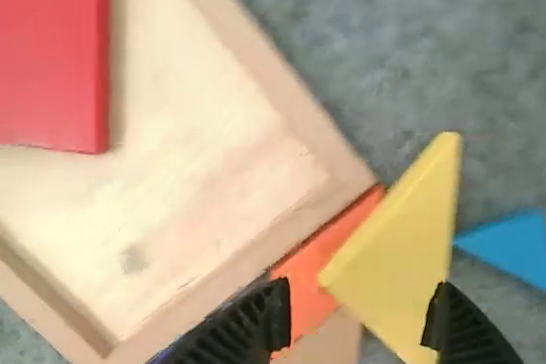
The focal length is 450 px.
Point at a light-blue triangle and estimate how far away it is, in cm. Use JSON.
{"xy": [512, 248], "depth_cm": 16.4}
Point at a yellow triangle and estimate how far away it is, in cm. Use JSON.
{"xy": [397, 248], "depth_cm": 15.1}
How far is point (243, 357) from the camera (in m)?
0.095
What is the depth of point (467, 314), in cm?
10.8
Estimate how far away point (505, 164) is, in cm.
16.6
